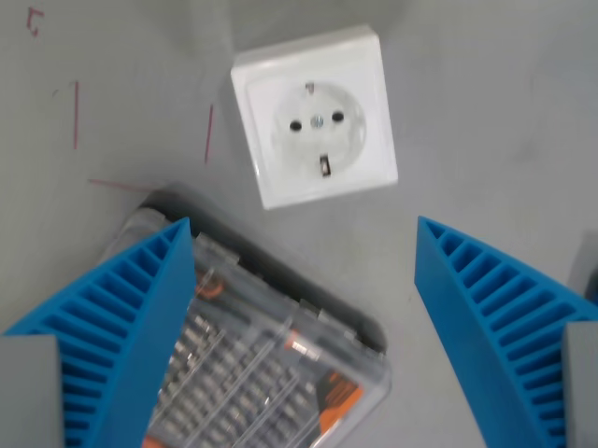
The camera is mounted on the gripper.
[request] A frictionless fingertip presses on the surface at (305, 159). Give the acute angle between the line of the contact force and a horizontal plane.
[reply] ~32 deg
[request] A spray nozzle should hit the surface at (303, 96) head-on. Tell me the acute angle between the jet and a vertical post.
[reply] ~45 deg
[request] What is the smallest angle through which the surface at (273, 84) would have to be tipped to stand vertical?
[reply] ~88 deg
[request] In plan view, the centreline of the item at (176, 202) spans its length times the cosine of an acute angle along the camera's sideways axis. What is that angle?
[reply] ~35 deg
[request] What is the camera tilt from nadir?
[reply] ~23 deg
